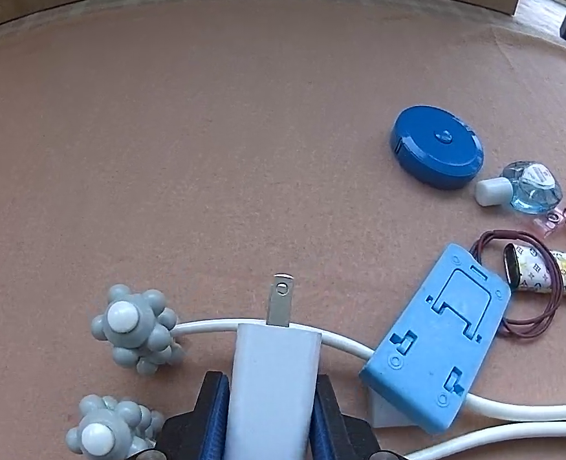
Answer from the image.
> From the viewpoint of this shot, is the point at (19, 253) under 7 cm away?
no
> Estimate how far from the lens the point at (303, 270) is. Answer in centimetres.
About 15.6 cm from the camera.
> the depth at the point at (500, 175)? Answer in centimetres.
The point at (500, 175) sits about 18.9 cm away.
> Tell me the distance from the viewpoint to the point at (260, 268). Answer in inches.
About 6.1 in from the camera.
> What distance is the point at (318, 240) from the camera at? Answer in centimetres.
The depth is 16.4 cm.
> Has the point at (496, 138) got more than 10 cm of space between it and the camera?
yes
